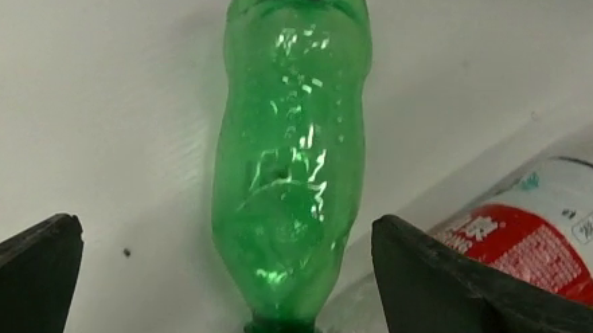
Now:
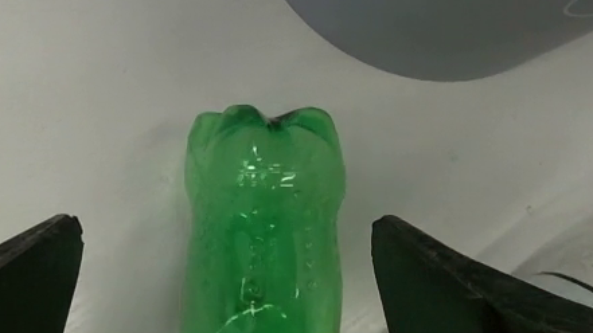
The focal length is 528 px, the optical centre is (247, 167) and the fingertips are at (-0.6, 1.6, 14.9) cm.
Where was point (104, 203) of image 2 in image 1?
[143, 85]
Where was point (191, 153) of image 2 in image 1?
[230, 26]
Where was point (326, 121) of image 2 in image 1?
[357, 0]
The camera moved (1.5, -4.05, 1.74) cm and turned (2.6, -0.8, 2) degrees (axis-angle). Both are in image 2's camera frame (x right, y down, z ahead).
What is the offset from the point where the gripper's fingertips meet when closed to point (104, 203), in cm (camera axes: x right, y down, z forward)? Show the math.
In image 1: (143, 85)
Lens distortion: small
Without the rotation = (143, 85) rotated by (-2.6, 0.8, -2) degrees = (149, 113)
Disparity in y = 113 − 203 = -90 px
Pixels from centre = 113 − 167 = -54 px
Depth = (focal length × move down − pixels from centre × move ahead) ÷ disparity = (528 × (-4.05) − (-54) × 1.74) ÷ (-90) = (-2138.4 − (-93.96)) ÷ (-90) = -2044.44 ÷ (-90) = 22.7 cm
Right of the camera = (x − centre x) × depth ÷ focal length = (104 − 247) × 22.7 ÷ 528 = -6.1 cm
Down from the camera = (y − centre y) × depth ÷ focal length = (203 − 167) × 22.7 ÷ 528 = 1.5 cm
Offset = (right, down, depth) − fingertips = (-6.1, 1.5, 22.7) − (-0.6, 1.6, 14.9) = (-5.5, -0.1, 7.8) cm
If I closed now, would that point be between the fingertips? no
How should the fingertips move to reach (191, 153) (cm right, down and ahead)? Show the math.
In image 1: (230, 26)
Lens distortion: small
Without the rotation = (230, 26) rotated by (-2.6, 0.8, -2) degrees = (233, 52)
Disparity in y = 52 − 153 = -101 px
Pixels from centre = 52 − 167 = -115 px
Depth = (focal length × move down − pixels from centre × move ahead) ÷ disparity = (528 × (-4.05) − (-115) × 1.74) ÷ (-101) = (-2138.4 − (-200.1)) ÷ (-101) = -1938.3 ÷ (-101) = 19.2 cm
Right of the camera = (x − centre x) × depth ÷ focal length = (191 − 247) × 19.2 ÷ 528 = -2.0 cm
Down from the camera = (y − centre y) × depth ÷ focal length = (153 − 167) × 19.2 ÷ 528 = -0.5 cm
Offset = (right, down, depth) − fingertips = (-2.0, -0.5, 19.2) − (-0.6, 1.6, 14.9) = (-1.4, -2.1, 4.3) cm
If I closed now, would that point be between the fingertips? no
